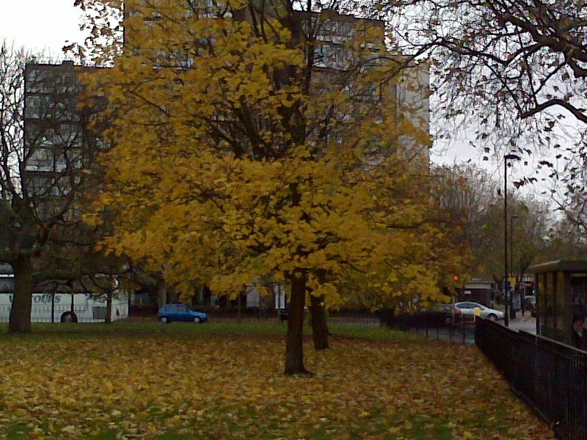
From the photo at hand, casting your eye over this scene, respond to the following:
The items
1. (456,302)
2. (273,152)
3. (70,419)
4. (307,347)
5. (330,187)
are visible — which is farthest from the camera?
(456,302)

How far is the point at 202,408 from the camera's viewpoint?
43.5 feet

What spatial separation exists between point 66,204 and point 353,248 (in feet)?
63.4

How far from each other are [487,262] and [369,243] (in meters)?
56.9

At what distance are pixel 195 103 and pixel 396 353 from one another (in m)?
13.6

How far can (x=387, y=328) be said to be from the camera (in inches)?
1832

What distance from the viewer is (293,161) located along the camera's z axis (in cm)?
1622

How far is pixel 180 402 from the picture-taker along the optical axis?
14008 mm

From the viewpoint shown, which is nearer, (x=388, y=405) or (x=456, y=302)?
(x=388, y=405)

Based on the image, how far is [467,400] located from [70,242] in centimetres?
2376

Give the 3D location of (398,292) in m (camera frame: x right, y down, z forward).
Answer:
(2.65, 1.82, 22.42)

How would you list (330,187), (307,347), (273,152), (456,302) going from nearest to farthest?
(330,187) → (273,152) → (307,347) → (456,302)

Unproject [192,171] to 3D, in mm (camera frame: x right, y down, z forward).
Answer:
(-1888, -900, 16656)

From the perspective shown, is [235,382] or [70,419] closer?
[70,419]

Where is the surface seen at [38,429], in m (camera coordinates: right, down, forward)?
(-3.13, 2.57, 10.92)

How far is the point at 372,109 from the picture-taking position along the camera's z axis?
16.1 metres

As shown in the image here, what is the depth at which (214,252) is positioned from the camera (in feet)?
62.0

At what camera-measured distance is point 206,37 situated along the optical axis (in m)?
17.2

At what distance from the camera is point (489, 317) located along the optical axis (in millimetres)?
63156

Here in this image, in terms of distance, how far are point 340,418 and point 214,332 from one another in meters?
27.9

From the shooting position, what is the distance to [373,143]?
17.0m

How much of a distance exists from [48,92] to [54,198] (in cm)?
418

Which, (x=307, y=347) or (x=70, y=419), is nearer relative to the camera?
(x=70, y=419)
